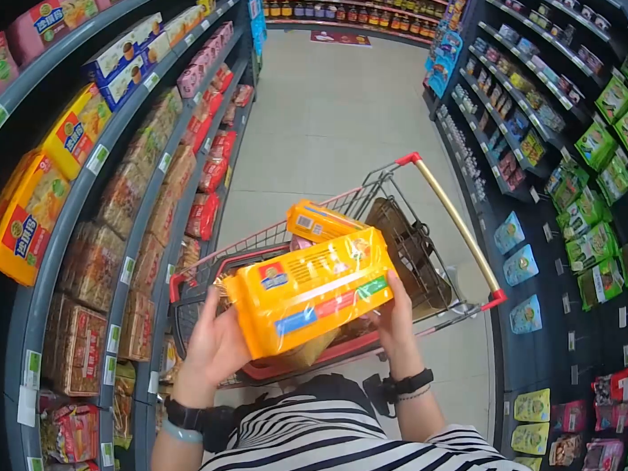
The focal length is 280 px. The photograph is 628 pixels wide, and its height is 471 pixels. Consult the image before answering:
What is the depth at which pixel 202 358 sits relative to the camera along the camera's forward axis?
30.0cm

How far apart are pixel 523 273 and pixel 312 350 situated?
4.085 ft

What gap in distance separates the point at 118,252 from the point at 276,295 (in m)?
0.553

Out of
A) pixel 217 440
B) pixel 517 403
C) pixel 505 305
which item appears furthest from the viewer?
pixel 505 305

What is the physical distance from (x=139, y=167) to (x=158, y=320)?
0.525 metres

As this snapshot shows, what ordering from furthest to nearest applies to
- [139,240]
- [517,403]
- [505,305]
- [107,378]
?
1. [505,305]
2. [517,403]
3. [139,240]
4. [107,378]

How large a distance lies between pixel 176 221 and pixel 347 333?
0.768 m

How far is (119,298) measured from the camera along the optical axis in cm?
59.8

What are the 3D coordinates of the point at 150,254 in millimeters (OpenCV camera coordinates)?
(-569, 62, 837)

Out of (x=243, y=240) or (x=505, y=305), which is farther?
(x=505, y=305)

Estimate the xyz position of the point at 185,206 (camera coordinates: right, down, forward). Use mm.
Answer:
(-530, -125, 1047)

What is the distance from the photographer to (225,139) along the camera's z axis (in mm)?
1481

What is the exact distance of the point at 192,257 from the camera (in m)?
1.136

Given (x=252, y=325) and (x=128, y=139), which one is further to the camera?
(x=128, y=139)

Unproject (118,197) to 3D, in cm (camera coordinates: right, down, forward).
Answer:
(-53.3, -11.1, 61.2)

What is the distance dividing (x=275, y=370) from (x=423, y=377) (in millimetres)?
300

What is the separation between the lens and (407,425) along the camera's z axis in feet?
1.109

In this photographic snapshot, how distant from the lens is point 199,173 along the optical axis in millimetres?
1131

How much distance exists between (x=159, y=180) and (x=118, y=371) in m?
0.664

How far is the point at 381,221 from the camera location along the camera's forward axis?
30.83 inches

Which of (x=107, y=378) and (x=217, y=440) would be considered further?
(x=107, y=378)

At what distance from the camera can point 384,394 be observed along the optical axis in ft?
1.183

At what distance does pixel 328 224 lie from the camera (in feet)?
2.070
